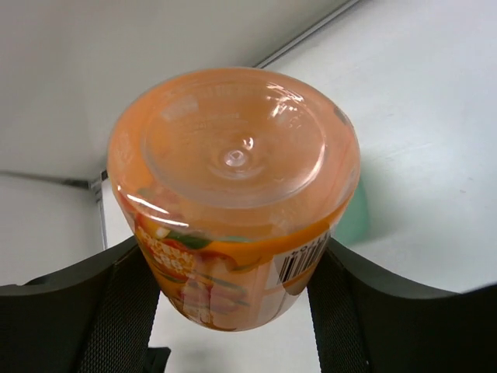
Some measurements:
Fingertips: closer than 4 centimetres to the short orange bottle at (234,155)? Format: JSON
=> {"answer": false}
